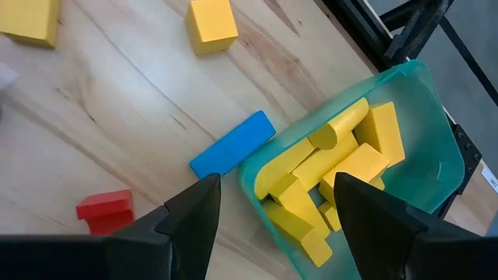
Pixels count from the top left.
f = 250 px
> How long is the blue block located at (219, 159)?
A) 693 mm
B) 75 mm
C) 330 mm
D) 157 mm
B
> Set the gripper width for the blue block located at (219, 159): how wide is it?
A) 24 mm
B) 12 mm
A
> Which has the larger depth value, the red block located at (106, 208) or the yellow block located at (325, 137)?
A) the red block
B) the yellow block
B
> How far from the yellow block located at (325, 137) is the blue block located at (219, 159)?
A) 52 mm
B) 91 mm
B
